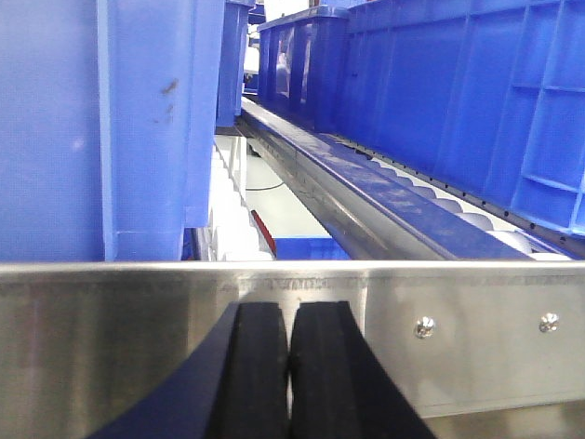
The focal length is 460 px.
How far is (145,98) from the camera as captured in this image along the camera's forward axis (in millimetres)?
178

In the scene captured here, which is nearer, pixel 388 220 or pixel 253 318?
pixel 253 318

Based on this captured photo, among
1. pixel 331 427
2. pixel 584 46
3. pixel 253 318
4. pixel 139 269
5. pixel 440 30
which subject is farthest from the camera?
pixel 440 30

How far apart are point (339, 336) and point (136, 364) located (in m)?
0.107

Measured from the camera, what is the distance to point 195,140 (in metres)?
0.197

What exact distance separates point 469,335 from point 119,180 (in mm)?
159

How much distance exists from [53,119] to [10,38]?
0.099ft

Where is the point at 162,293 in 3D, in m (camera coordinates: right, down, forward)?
(-0.047, 0.027, 0.167)

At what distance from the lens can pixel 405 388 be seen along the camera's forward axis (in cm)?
20.1

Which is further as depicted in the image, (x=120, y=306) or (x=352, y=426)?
(x=120, y=306)

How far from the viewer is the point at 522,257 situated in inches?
8.60

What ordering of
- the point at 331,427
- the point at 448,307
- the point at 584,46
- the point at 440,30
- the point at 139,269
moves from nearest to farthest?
1. the point at 331,427
2. the point at 139,269
3. the point at 448,307
4. the point at 584,46
5. the point at 440,30

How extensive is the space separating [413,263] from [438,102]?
0.246m

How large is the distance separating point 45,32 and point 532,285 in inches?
8.57

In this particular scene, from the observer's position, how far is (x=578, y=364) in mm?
213

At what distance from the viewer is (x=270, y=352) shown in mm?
89

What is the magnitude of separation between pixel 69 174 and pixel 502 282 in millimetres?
184

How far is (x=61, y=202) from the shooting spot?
0.598ft

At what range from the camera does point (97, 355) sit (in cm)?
16.6

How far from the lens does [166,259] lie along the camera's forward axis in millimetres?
197

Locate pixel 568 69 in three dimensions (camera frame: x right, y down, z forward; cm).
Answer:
(16.6, -9.1, 27.8)

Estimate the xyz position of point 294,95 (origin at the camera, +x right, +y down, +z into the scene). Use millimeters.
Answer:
(3, -193, 702)

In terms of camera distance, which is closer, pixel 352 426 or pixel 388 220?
pixel 352 426
